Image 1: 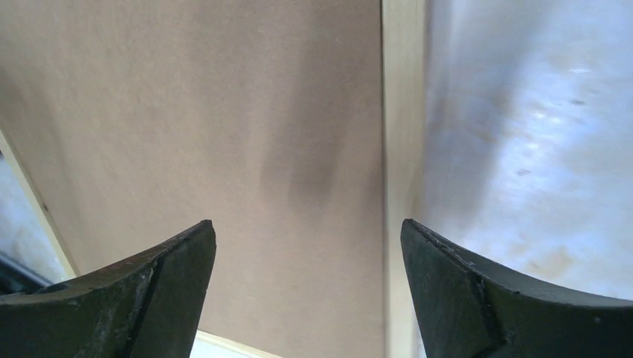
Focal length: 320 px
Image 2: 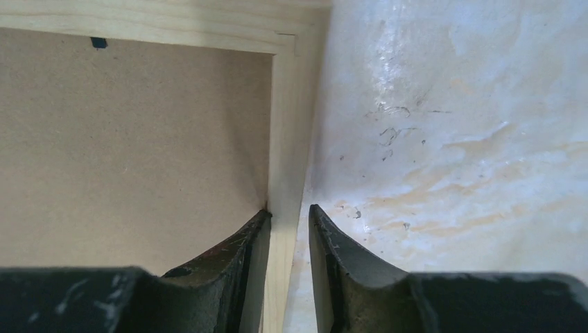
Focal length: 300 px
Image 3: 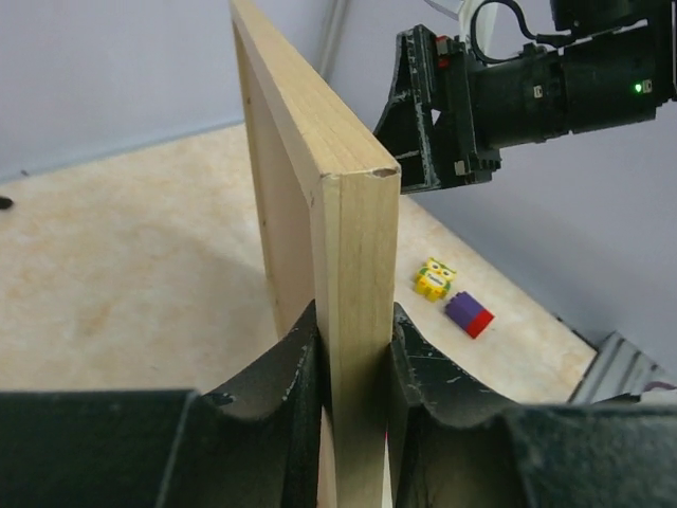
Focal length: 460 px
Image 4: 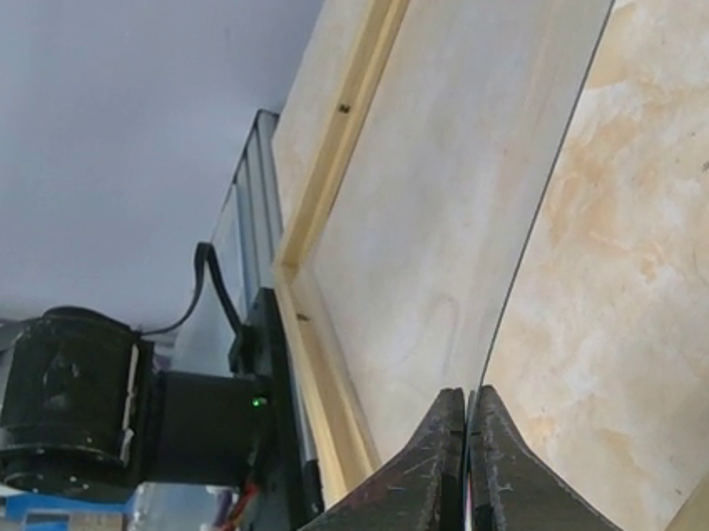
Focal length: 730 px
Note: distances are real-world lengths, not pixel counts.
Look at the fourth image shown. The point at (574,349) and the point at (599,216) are 3.9 centimetres apart.
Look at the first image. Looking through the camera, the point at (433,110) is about 14.1 centimetres away.
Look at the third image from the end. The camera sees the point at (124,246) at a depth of 17.5 centimetres.
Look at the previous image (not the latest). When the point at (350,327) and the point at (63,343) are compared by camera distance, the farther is the point at (63,343).
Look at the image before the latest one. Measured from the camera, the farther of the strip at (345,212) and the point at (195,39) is the point at (195,39).
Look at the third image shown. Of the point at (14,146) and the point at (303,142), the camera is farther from the point at (14,146).
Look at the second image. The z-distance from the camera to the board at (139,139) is 12.6 centimetres.
